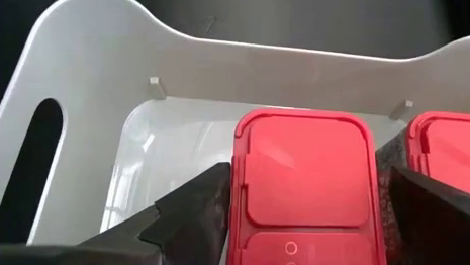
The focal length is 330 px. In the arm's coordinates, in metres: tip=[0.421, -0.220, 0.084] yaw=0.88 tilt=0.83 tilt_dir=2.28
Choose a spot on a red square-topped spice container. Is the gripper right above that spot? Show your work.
Red square-topped spice container: pixel (306, 202)
Where the gripper would land: (313, 176)
Gap right in the image ≈ -0.005 m
Gap up in the image ≈ -0.011 m
Image right, in the arm's axes = (cos(yaw), sin(yaw)) = (cos(0.88), sin(0.88)) = (0.637, 0.771)
Image up, in the arm's axes = (-sin(yaw), cos(yaw)) = (-0.771, 0.637)
Move = gap right × image right + gap up × image up = -0.005 × (0.637, 0.771) + (-0.011) × (-0.771, 0.637) = (0.005, -0.011) m
New position = tip + move = (0.421, -0.220) + (0.005, -0.011) = (0.426, -0.231) m
Distance to move = √(0.005² + (-0.011)²) = 0.012 m
Lined up (within 0.02 m)? 0.012 < 0.02, so yes
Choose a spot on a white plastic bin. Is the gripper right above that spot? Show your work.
White plastic bin: pixel (96, 49)
Where the gripper would land: (313, 176)
Gap right in the image ≈ -0.085 m
Gap up in the image ≈ 0.053 m
Image right, in the arm's axes = (cos(yaw), sin(yaw)) = (cos(0.88), sin(0.88)) = (0.637, 0.771)
Image up, in the arm's axes = (-sin(yaw), cos(yaw)) = (-0.771, 0.637)
Move = gap right × image right + gap up × image up = -0.085 × (0.637, 0.771) + 0.053 × (-0.771, 0.637) = (-0.095, -0.032) m
New position = tip + move = (0.421, -0.220) + (-0.095, -0.032) = (0.326, -0.252) m
Distance to move = √((-0.095)² + (-0.032)²) = 0.100 m
Lined up (within 0.02 m)? 0.100 ≥ 0.02, so no
